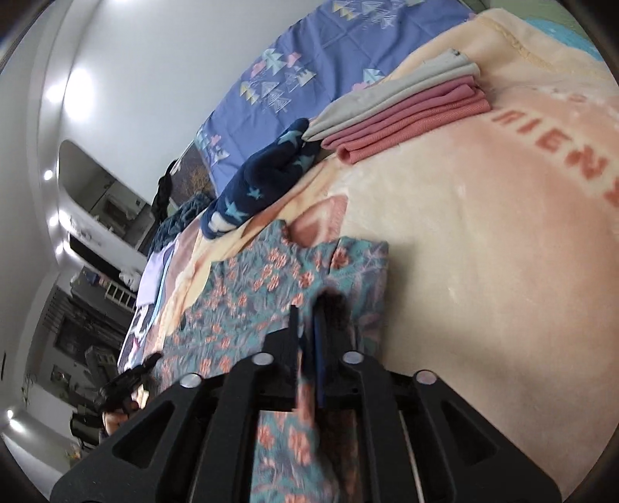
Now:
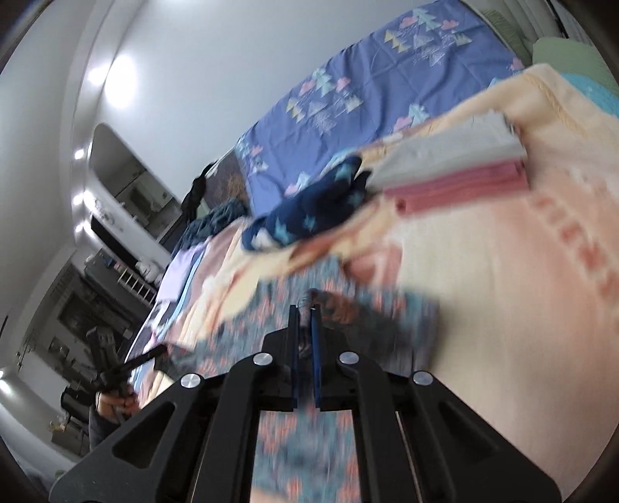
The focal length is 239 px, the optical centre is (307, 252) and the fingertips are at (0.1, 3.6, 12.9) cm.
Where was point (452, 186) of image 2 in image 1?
[399, 123]
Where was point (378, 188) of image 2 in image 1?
[319, 142]
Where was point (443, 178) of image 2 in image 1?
[386, 114]
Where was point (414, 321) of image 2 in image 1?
[358, 274]
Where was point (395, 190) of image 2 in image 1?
[335, 138]
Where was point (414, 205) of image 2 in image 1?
[360, 153]
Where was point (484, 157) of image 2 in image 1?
[431, 83]
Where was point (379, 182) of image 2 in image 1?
[316, 132]
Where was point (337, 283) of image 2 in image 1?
[280, 249]
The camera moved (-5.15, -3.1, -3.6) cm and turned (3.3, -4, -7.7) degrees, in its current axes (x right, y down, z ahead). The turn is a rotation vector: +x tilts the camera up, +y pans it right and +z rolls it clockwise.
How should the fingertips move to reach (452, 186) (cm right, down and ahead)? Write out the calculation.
In image 1: (399, 123)
Lens distortion: too large to triangulate
Depth by eye ≈ 23.8 cm
Right of the camera ≈ 17.3 cm
Down from the camera ≈ -7.9 cm
From the fingertips = (right, down, depth) - fingertips = (17.3, -7.9, 23.8) - (0.1, 3.6, 12.9) = (17.2, -11.5, 10.9) cm
Is that point where the fingertips would close? no
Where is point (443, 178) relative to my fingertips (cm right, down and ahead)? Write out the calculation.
In image 1: (386, 114)
Lens distortion: too large to triangulate
Depth by eye ≈ 24.3 cm
Right of the camera ≈ 16.4 cm
Down from the camera ≈ -9.0 cm
From the fingertips = (right, down, depth) - fingertips = (16.4, -9.0, 24.3) - (0.1, 3.6, 12.9) = (16.3, -12.6, 11.4) cm
Is that point where the fingertips would close? no
